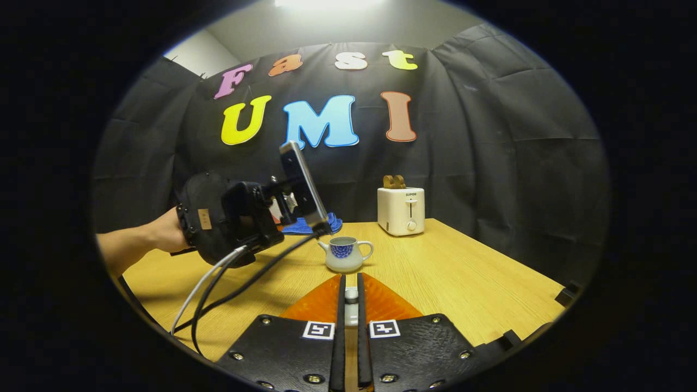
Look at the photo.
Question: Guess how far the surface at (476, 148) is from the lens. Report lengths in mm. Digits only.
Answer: 614

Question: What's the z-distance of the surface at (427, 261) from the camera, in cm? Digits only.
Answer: 34.5

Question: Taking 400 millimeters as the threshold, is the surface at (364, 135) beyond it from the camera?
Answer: yes

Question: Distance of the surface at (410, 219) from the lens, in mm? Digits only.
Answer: 527

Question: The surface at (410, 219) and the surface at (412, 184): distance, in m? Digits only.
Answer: 0.320

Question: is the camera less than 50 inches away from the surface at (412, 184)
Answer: yes

